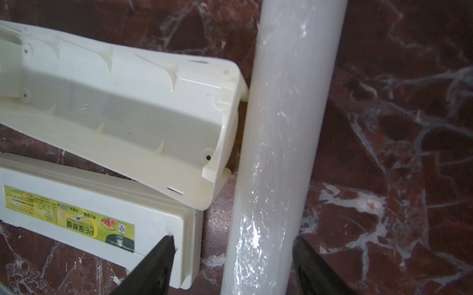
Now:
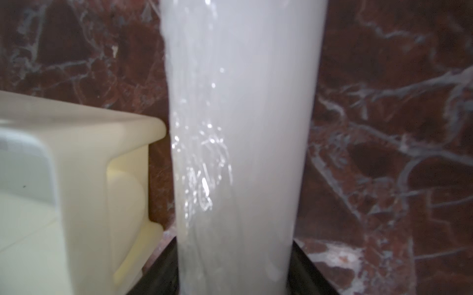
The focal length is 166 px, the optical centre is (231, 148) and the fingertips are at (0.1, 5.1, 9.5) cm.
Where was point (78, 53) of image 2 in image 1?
[197, 44]
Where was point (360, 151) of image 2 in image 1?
[387, 120]
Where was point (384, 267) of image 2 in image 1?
[403, 214]
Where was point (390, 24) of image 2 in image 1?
[409, 39]
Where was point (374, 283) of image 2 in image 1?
[394, 228]
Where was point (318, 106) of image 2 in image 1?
[359, 88]
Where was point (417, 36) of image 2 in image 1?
[427, 48]
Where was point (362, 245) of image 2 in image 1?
[385, 194]
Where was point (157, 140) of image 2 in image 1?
[244, 101]
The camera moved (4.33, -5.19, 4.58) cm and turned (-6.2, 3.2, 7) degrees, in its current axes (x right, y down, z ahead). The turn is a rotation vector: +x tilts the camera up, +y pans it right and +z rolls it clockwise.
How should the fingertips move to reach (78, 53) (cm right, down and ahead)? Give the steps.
Match in image 1: (197, 44)
Lens distortion: small
Without the rotation = (197, 44) rotated by (6.2, -3.2, -7) degrees = (169, 21)
Parallax in x = 169 − 78 = 91 px
Pixels from centre = 169 − 231 = -62 px
Depth = (focal length × move right − pixels from centre × move ahead) / parallax = (166 × 4.33 − (-62) × 4.58) / 91 = (718.78 − (-283.96)) / 91 = 1002.74 / 91 = 11.0 cm
Right of the camera ≈ -10.1 cm
Down from the camera ≈ -5.9 cm
From the fingertips = (right, down, depth) − fingertips = (-10.1, -5.9, 11.0) − (0.1, 5.1, 9.5) = (-10.2, -11.0, 1.5) cm
Between the fingers? no
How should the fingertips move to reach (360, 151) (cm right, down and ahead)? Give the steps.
Match in image 1: (387, 120)
Lens distortion: small
Without the rotation = (387, 120) rotated by (6.2, -3.2, -7) degrees = (369, 85)
Parallax in y = 85 − 151 = -66 px
Pixels from centre = 85 − 148 = -63 px
Depth = (focal length × move down − pixels from centre × move ahead) / parallax = (166 × (-5.19) − (-63) × 4.58) / (-66) = (-861.54 − (-288.54)) / (-66) = -573 / (-66) = 8.7 cm
Right of the camera = (x − centre x) × depth / focal length = (360 − 231) × 8.7 / 166 = 6.8 cm
Down from the camera = (y − centre y) × depth / focal length = (151 − 148) × 8.7 / 166 = 0.2 cm
From the fingertips = (right, down, depth) − fingertips = (6.8, 0.2, 8.7) − (0.1, 5.1, 9.5) = (6.7, -4.9, -0.8) cm
Between the fingers? no
